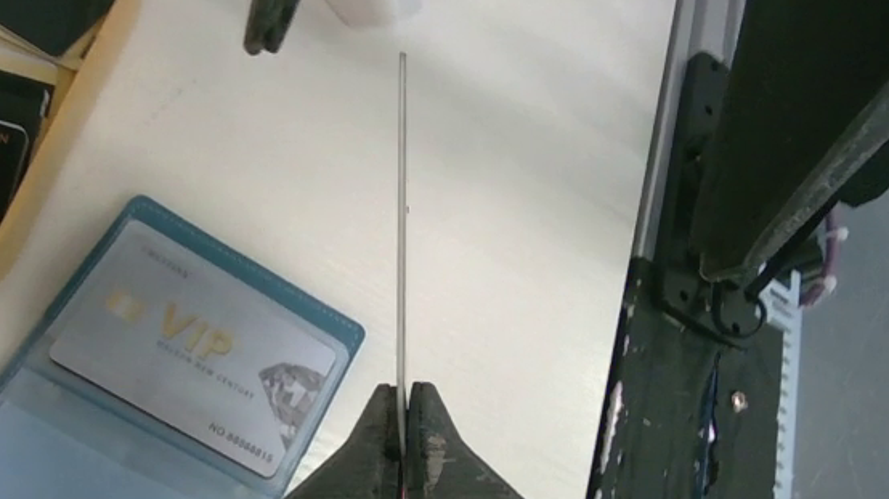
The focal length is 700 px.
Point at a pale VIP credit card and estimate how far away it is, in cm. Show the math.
Pixel: (180, 339)
Edges: (84, 284), (317, 419)
Apparent span = √((317 - 84)² + (419 - 284)²) = 269 px
True span ≈ 9.4 cm
Distance from the camera = focal length · true span / apparent span = 700 · 9.4 / 269 = 24.5 cm
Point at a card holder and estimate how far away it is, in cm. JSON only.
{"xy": [71, 456], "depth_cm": 22.2}
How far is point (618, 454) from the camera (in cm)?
33.3
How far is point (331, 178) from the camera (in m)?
0.306
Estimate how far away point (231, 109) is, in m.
0.294
